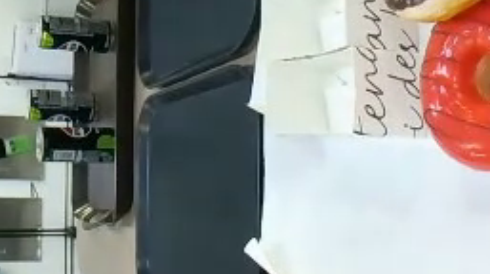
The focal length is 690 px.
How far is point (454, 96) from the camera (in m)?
0.330
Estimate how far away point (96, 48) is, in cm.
107.4
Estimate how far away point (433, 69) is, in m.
0.343
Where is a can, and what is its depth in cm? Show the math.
Pixel: (75, 35)
Edges: (40, 31), (110, 36)
Size in the image = sqrt((110 - 40)^2 + (36 - 31)^2) = 70 px
Real size: about 10.8 cm
Distance from the camera = focal length * real size / size in the image = 690 * 10.8 / 70 = 106.5 cm
